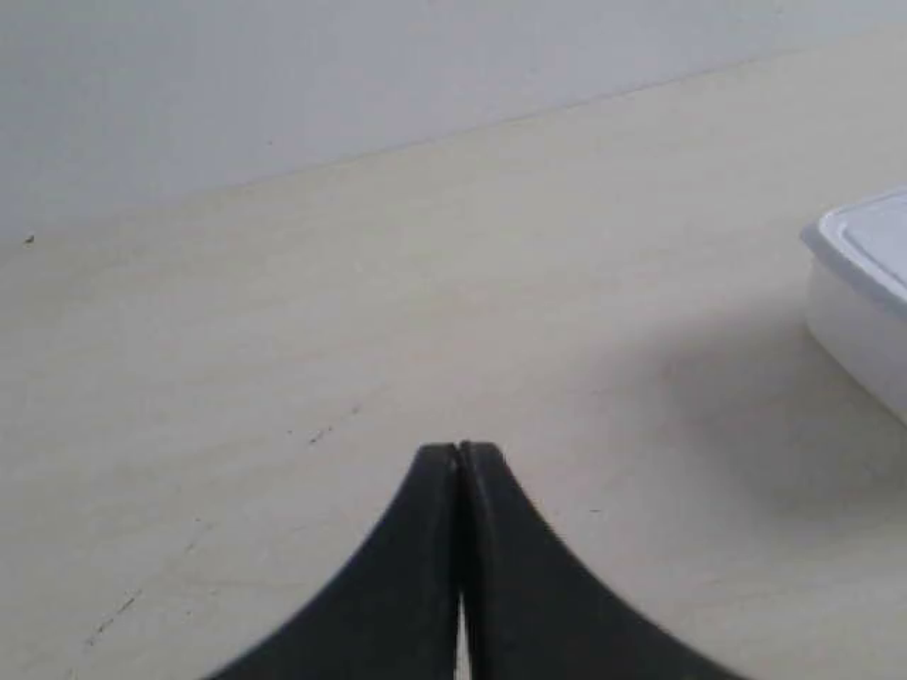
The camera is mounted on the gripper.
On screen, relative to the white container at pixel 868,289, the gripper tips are lower.
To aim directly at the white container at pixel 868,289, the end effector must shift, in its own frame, down.
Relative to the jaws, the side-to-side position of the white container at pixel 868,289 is 7 in right.
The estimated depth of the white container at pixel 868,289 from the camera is 12 in.
